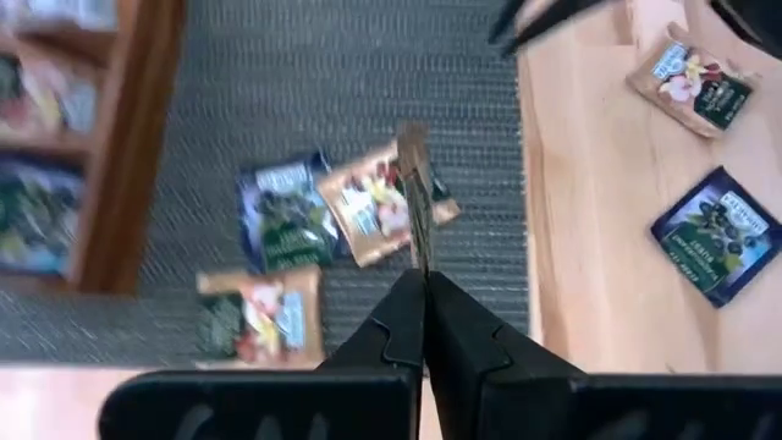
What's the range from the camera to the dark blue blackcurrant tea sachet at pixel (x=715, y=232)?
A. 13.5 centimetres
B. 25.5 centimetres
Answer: B. 25.5 centimetres
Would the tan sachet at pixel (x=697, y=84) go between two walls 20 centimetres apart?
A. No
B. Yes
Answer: B. Yes
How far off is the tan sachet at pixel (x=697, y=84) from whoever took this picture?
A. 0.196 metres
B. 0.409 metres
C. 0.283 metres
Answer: C. 0.283 metres
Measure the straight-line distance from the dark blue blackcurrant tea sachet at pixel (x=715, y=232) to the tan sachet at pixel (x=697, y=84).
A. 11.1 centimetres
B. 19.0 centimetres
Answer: A. 11.1 centimetres
